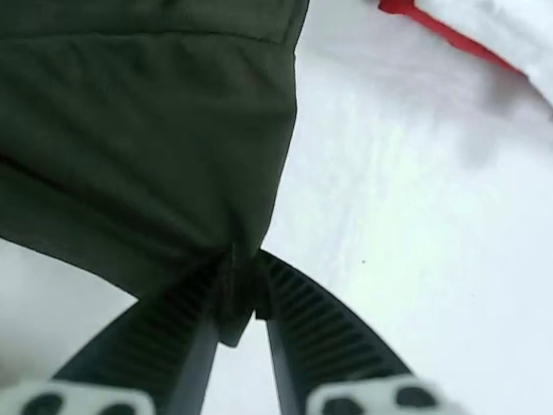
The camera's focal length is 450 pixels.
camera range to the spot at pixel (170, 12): 6 in
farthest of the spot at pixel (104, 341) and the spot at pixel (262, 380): the spot at pixel (262, 380)
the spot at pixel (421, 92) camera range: 7 in
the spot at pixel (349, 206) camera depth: 8 in
